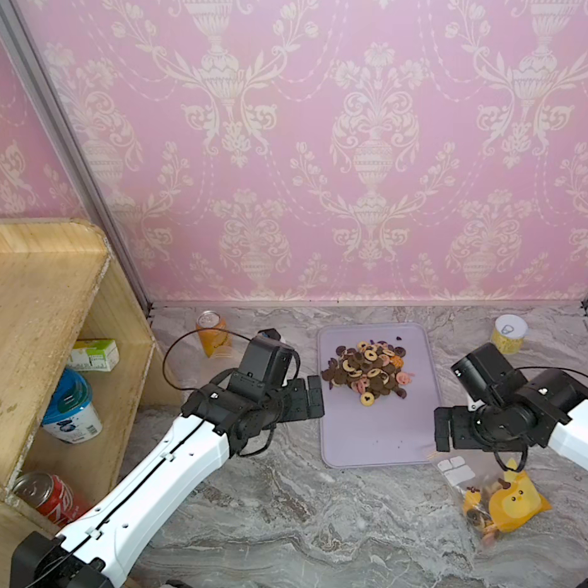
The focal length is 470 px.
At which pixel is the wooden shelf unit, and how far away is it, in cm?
(36, 356), 58.3 cm
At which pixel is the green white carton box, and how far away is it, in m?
(98, 355), 0.794 m
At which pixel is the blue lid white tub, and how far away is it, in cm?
(70, 417), 68.4 cm
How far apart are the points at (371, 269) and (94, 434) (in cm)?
72.0
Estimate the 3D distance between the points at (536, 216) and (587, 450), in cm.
71.6
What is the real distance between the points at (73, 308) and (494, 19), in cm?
79.2
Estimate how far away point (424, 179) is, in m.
0.988
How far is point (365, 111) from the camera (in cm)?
88.4
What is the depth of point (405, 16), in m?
0.764
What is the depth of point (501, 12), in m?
0.757
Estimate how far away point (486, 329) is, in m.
1.169
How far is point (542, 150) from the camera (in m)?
0.937
